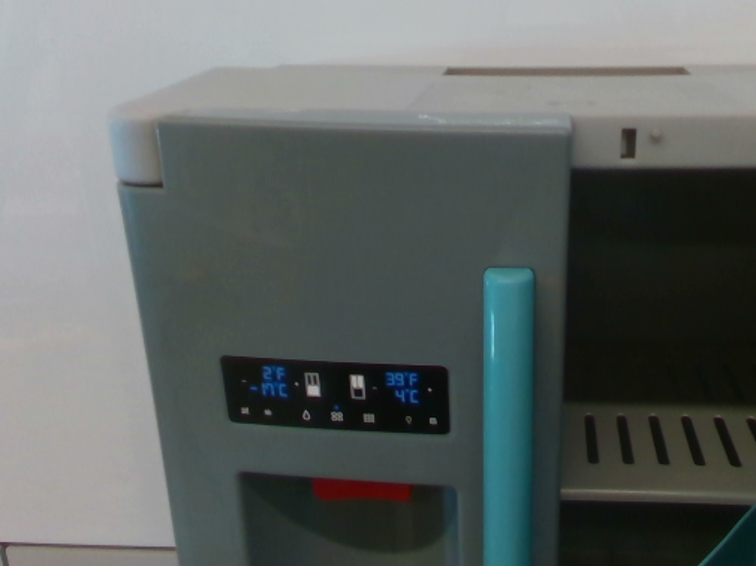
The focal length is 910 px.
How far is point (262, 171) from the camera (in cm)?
29.9
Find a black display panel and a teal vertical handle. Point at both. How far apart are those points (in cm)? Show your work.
Black display panel: pixel (336, 396), depth ≈ 33.0 cm
Teal vertical handle: pixel (508, 415), depth ≈ 31.4 cm
Gap across the image ≈ 6.2 cm
Depth gap = 33.0 - 31.4 = 1.6 cm
Straight-line distance = √(gap across the image² + depth gap²) = √(6.2² + 1.6²) = 6.4 cm
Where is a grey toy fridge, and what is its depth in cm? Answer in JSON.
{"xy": [345, 235], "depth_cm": 30.6}
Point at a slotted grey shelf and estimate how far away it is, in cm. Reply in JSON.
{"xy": [666, 452], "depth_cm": 42.6}
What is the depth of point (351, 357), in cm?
32.4
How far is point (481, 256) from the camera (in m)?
0.307
